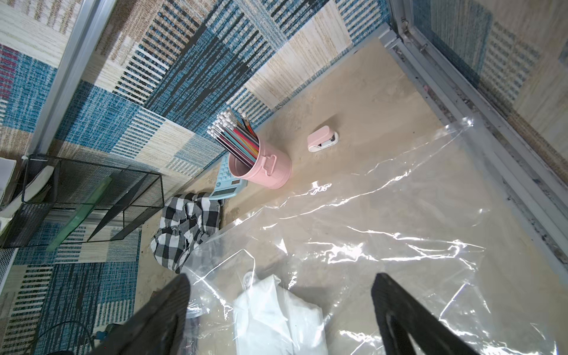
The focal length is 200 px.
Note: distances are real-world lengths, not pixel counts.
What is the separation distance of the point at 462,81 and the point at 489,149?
0.131m

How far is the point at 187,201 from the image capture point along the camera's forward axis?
0.688 m

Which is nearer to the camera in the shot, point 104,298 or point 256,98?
point 256,98

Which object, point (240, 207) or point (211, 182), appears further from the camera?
point (211, 182)

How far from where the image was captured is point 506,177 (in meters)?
0.274

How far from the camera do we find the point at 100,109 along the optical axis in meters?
0.475

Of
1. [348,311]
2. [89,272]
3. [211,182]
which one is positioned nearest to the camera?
[348,311]

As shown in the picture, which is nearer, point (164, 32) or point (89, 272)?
point (164, 32)

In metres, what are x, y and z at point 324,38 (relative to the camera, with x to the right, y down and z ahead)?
(0.100, -0.288, 0.449)

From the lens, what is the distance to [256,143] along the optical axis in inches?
15.39

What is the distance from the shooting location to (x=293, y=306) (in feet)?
1.276

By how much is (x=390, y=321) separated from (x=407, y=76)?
0.412 m

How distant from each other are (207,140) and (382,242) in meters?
0.548

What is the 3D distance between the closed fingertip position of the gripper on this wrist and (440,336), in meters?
0.060

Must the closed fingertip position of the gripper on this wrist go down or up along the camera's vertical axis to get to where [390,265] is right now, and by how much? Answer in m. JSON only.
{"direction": "down", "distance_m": 0.080}

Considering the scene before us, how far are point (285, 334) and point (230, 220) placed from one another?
0.288 meters

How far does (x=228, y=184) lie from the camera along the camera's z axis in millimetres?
568

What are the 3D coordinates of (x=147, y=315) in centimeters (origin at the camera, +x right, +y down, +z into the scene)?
(-4.6, 4.5, 6.9)

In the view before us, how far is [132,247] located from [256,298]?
792mm

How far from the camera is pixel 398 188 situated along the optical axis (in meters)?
0.333

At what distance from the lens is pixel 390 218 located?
32.9 centimetres

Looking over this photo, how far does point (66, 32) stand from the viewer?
0.344 m

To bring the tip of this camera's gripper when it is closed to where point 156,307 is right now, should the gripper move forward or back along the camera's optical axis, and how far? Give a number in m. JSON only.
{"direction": "back", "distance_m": 0.023}

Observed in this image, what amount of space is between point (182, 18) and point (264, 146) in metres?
0.267

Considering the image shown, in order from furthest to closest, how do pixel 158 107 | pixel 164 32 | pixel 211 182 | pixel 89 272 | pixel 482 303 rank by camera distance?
pixel 89 272, pixel 211 182, pixel 158 107, pixel 164 32, pixel 482 303

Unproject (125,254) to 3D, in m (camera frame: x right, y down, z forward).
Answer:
(-0.687, 0.326, 0.881)

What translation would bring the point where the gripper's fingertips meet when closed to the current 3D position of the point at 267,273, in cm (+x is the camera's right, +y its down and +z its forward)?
(-3.0, 15.4, 35.2)
